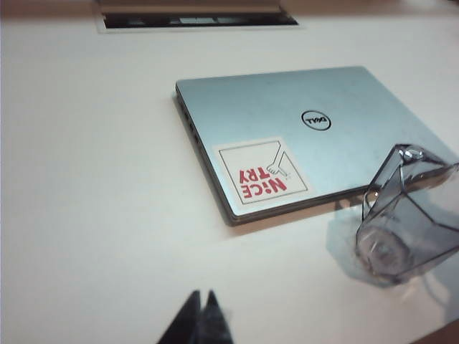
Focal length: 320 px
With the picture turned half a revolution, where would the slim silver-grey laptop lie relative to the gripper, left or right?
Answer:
Left
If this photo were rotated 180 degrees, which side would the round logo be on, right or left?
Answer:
Left
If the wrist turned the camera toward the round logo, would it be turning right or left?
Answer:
Right
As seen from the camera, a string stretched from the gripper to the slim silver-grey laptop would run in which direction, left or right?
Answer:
Right
